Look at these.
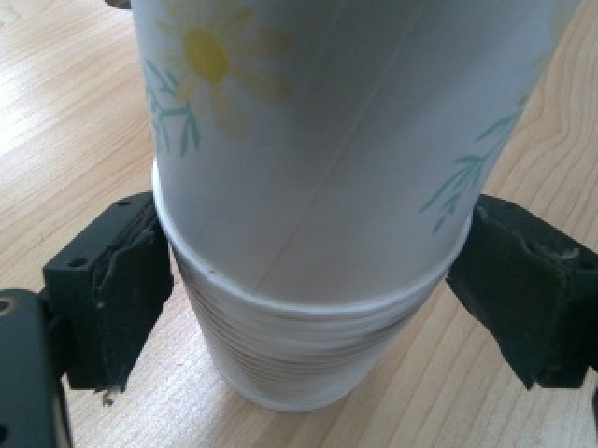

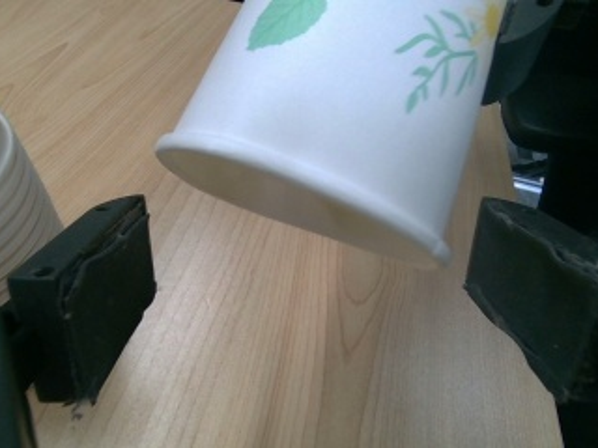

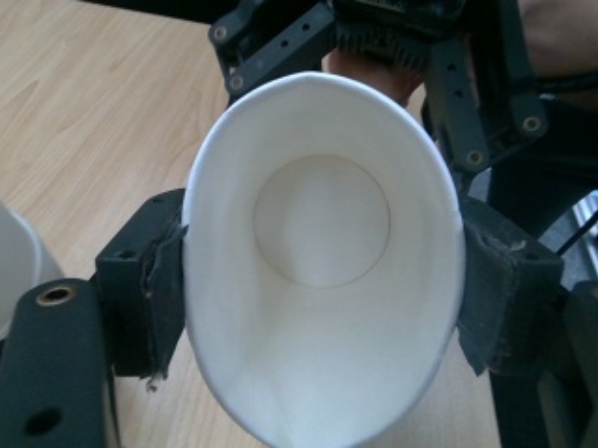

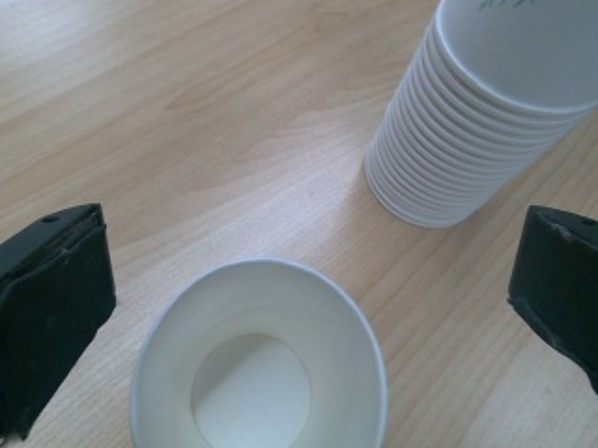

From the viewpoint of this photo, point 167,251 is 206 millimetres away.
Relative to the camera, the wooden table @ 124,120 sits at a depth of 234 millimetres.
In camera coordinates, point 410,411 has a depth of 188 millimetres.
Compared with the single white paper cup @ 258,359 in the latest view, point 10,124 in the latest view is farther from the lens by 34 millimetres.
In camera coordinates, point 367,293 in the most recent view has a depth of 210 millimetres.
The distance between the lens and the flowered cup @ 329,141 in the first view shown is 48 millimetres.
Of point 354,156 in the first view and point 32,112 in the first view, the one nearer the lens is point 354,156 in the first view.
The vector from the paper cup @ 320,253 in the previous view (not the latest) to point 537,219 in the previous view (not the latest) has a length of 362 millimetres.
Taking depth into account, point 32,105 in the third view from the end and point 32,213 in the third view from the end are 209 millimetres apart.
